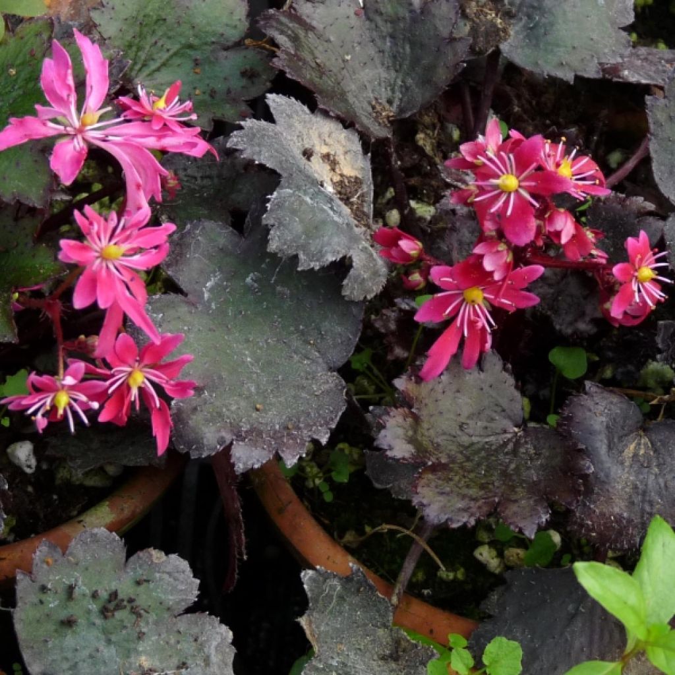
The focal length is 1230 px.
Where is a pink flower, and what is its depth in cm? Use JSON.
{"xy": [115, 264], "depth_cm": 23.8}
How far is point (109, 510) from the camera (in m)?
0.305
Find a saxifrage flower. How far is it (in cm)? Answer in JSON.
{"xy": [471, 309], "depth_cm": 27.1}
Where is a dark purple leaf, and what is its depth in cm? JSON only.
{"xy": [479, 449], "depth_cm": 28.5}
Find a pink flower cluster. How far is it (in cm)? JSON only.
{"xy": [521, 240], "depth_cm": 25.7}
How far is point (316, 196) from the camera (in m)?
0.283
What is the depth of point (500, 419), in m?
0.287
